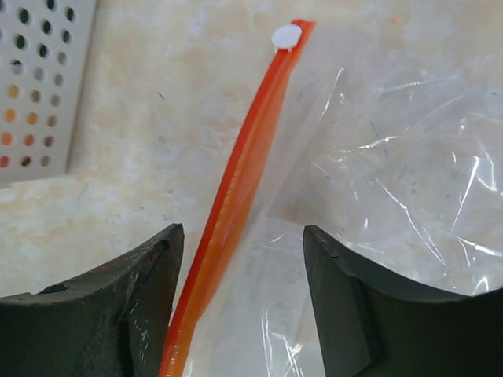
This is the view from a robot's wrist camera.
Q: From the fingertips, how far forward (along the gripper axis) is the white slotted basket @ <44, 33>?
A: That'd be 0.121 metres.
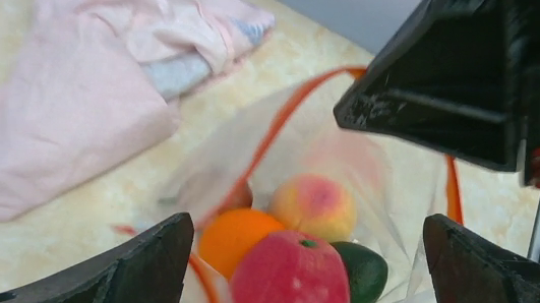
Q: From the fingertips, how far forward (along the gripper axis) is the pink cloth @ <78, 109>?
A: That'd be 0.189 metres.
